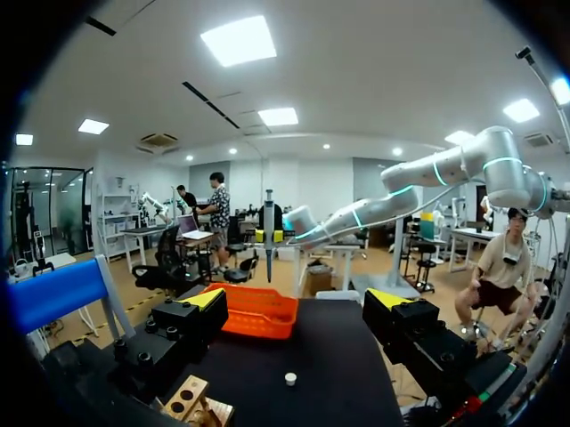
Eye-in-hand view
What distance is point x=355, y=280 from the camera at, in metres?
2.396 metres
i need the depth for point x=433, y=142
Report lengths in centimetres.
315.2 centimetres
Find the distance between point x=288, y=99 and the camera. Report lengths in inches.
89.6 inches
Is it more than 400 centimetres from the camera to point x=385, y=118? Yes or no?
no
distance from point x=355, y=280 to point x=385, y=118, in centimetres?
270.2 centimetres
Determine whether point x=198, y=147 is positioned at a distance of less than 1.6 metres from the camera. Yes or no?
no
